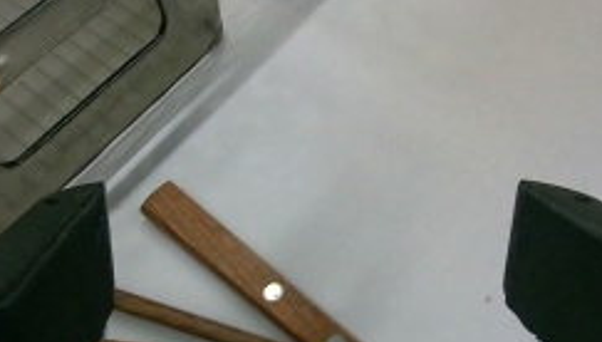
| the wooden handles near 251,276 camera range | 18.7 cm. |
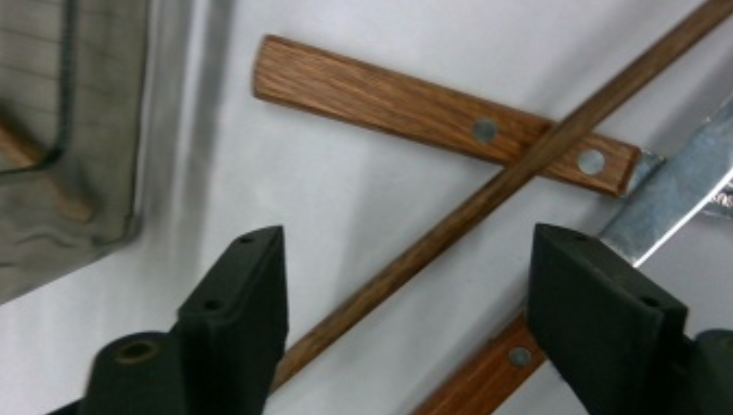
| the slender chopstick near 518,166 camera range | 11.8 cm. |
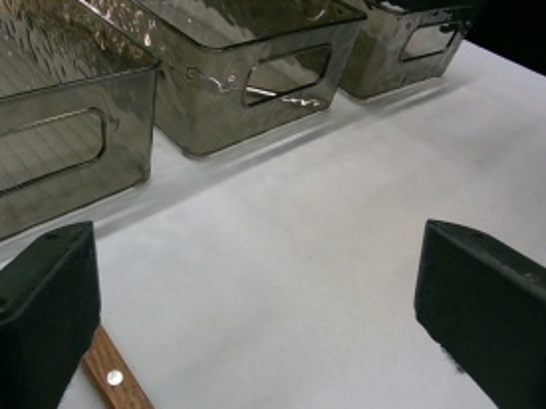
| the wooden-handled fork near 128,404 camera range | 15.4 cm. |
